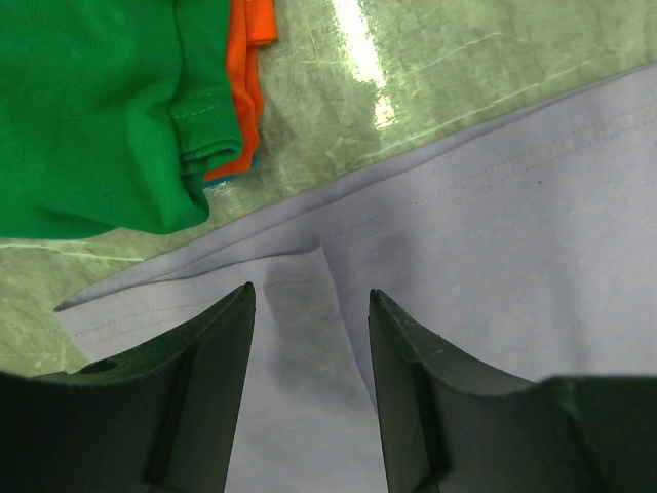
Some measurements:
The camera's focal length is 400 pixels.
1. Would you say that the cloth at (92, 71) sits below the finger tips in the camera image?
no
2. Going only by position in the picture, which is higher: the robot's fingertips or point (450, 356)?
the robot's fingertips
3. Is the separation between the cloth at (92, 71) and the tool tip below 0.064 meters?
no
